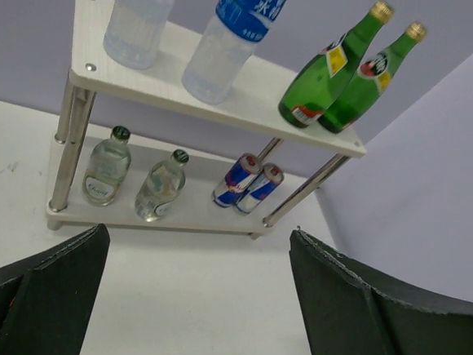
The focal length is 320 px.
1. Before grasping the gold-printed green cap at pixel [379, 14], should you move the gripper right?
Yes.
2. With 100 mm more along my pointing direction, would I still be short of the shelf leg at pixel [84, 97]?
Yes.
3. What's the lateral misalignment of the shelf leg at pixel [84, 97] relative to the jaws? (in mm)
Left: 145 mm.
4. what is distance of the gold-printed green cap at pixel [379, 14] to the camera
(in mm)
387 mm.
